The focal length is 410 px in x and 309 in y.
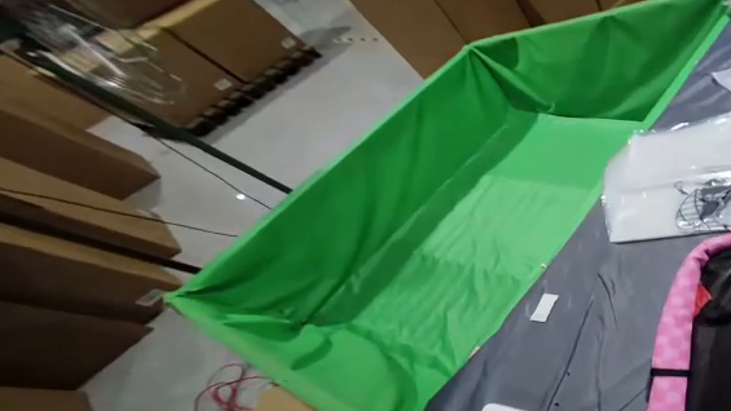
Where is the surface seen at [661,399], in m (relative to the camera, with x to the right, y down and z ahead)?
(0.251, 0.262, 0.326)

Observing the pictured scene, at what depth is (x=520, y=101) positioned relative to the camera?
2189mm

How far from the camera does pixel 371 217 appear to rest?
2.100m

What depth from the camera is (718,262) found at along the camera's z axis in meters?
0.376

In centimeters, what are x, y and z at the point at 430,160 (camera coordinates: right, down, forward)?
(24.2, -28.9, 218.4)

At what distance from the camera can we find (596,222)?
64.8 cm

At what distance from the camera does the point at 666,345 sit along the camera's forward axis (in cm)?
35.3

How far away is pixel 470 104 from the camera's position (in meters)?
2.196

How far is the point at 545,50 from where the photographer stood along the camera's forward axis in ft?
5.793

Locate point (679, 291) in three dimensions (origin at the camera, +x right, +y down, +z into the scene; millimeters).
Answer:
(301, 115, 370)

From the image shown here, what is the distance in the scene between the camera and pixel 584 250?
2.048 feet

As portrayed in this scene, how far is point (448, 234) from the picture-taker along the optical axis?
6.324 ft
